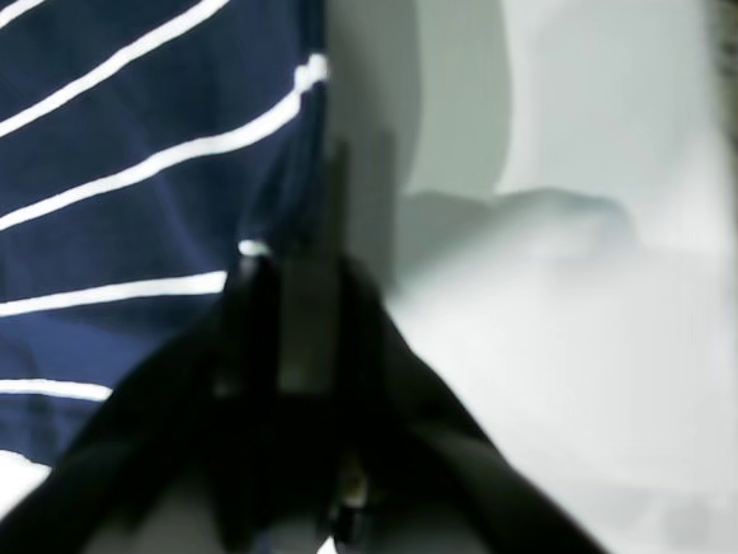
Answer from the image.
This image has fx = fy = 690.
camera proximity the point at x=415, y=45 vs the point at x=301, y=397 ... the point at x=301, y=397
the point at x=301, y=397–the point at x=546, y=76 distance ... 0.092 meters
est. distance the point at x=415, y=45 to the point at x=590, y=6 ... 0.035 meters
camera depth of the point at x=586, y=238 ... 0.155 meters
